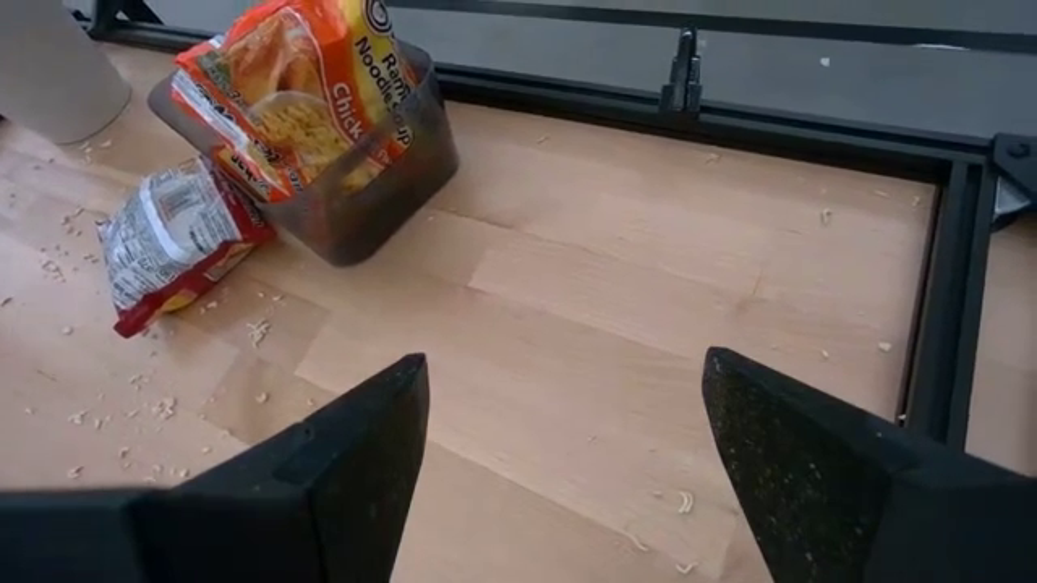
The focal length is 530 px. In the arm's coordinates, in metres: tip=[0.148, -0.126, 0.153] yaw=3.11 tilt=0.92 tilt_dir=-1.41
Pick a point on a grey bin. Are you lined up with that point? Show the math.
Grey bin: pixel (344, 224)
Going straight down, the gripper lands at: (627, 504)
Gap right in the picture ~ -0.155 m
Gap up in the picture ~ 0.164 m
Picture right, in the arm's axes = (cos(yaw), sin(yaw)) = (cos(3.11), sin(3.11)) = (-1.000, 0.032)
Picture up, in the arm's axes = (-sin(yaw), cos(yaw)) = (-0.032, -1.000)
Move = gap right * picture right + gap up * picture up = -0.155 * (-1.000, 0.032) + 0.164 * (-0.032, -1.000) = (0.150, -0.169) m
Target = tip + move = (0.148, -0.126) + (0.150, -0.169) = (0.298, -0.295) m
Length of the move = sqrt(0.150**2 + (-0.169)**2) = 0.226 m
Lined up (within 0.02 m)? 0.226 >= 0.02, so no
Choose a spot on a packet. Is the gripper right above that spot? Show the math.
Packet: pixel (185, 229)
Going straight down, the gripper lands at: (627, 504)
Gap right in the picture ~ -0.279 m
Gap up in the picture ~ 0.180 m
Picture right, in the arm's axes = (cos(yaw), sin(yaw)) = (cos(3.11), sin(3.11)) = (-1.000, 0.032)
Picture up, in the arm's axes = (-sin(yaw), cos(yaw)) = (-0.032, -1.000)
Move = gap right * picture right + gap up * picture up = -0.279 * (-1.000, 0.032) + 0.180 * (-0.032, -1.000) = (0.273, -0.189) m
Target = tip + move = (0.148, -0.126) + (0.273, -0.189) = (0.421, -0.315) m
Length of the move = sqrt(0.273**2 + (-0.189)**2) = 0.332 m
Lined up (within 0.02 m)? 0.332 >= 0.02, so no
